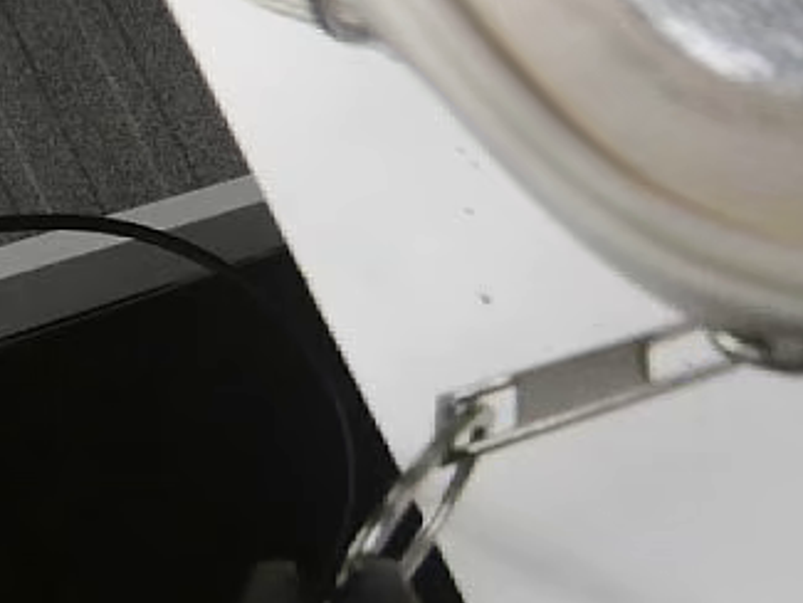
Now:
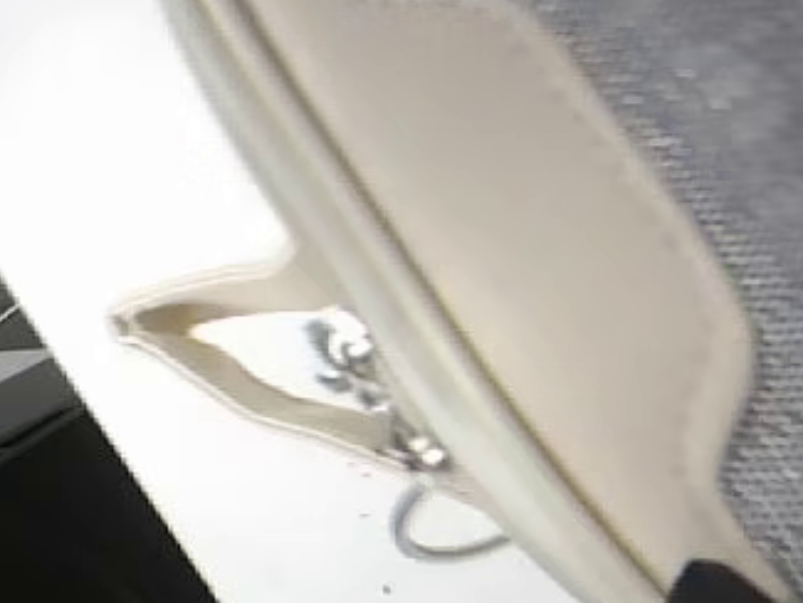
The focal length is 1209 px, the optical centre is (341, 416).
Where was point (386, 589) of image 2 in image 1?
[485, 298]
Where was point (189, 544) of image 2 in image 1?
[302, 228]
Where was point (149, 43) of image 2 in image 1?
out of view
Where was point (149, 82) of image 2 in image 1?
out of view
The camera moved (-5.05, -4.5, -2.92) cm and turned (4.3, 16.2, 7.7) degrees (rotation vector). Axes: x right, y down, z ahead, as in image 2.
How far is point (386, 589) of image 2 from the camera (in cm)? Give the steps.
Same point in image 1: (485, 298)
Lens distortion: small
Without the rotation = (485, 298) rotated by (-4.3, -16.2, -7.7) degrees = (131, 394)
Shift in x = 131 - 386 = -255 px
Pixels from centre = 131 - 341 = -210 px
Depth = (focal length * move right - pixels from centre * move ahead) / shift = (1209 * (-5.05) - (-210) * (-2.92)) / (-255) = (-6105.45 - 613.2) / (-255) = -6718.65 / (-255) = 26.3 cm
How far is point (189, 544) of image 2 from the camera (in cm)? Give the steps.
Same point in image 1: (302, 228)
Lens distortion: small
Without the rotation = (302, 228) rotated by (-4.3, -16.2, -7.7) degrees = (-71, 344)
Shift in x = -71 - 189 = -260 px
Pixels from centre = -71 - 341 = -412 px
Depth = (focal length * move right - pixels from centre * move ahead) / shift = (1209 * (-5.05) - (-412) * (-2.92)) / (-260) = (-6105.45 - 1203.04) / (-260) = -7308.49 / (-260) = 28.1 cm
